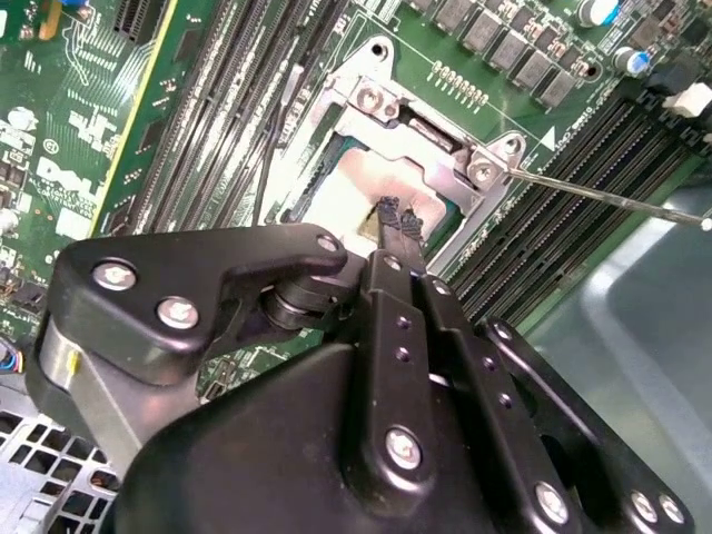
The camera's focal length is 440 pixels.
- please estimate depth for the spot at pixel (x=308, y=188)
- Seen from the camera, the spot at pixel (x=308, y=188) lies at a depth of 15.8 cm.
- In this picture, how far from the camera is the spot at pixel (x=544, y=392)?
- In camera coordinates, the spot at pixel (x=544, y=392) has a depth of 10.2 cm.
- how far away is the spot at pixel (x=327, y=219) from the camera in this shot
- The spot at pixel (x=327, y=219) appears at a camera distance of 16.1 cm.
